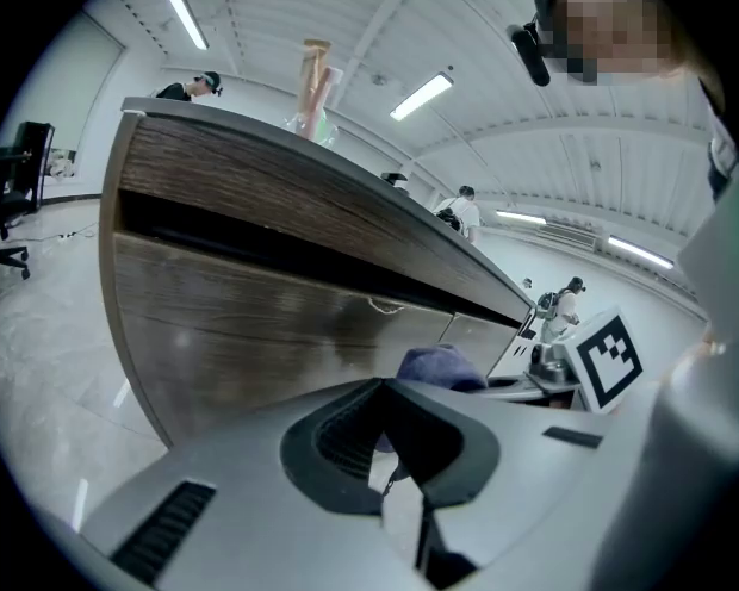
What's farther from the viewpoint: the spot at [384, 148] or the spot @ [440, 367]? spot at [384, 148]
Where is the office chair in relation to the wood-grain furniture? The office chair is to the left of the wood-grain furniture, on the pale floor.
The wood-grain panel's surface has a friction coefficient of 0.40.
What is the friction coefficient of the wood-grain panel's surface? The friction coefficient of the wood-grain panel's surface is 0.40.
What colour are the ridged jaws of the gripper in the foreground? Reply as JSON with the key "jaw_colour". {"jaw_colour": "black"}
Is the spot at [410, 216] in front of the spot at [364, 311], as seen from the camera? Yes.
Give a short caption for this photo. Gripper's fisheye view of a busy white room
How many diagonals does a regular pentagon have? A regular pentagon has five diagonals.
